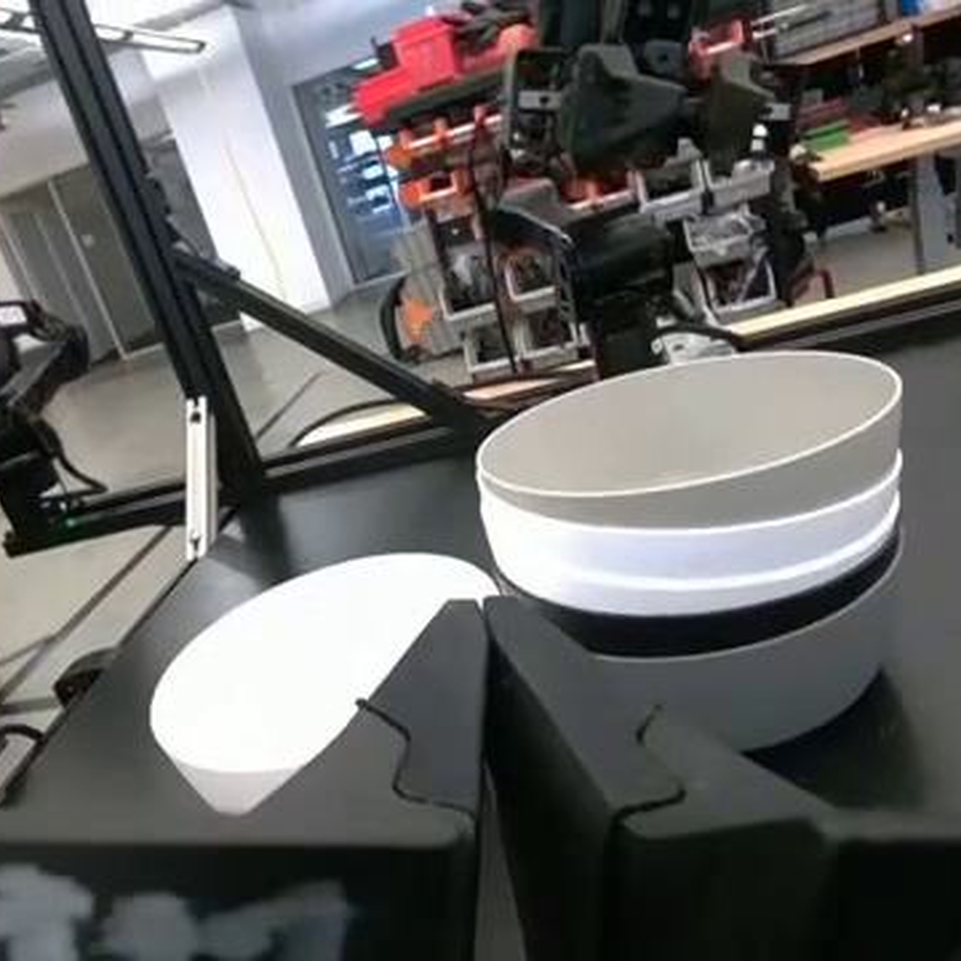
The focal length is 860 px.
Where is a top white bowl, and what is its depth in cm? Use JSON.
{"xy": [743, 439], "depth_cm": 40.0}
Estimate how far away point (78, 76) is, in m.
0.719
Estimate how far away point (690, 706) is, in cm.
31.9
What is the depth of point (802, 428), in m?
0.375
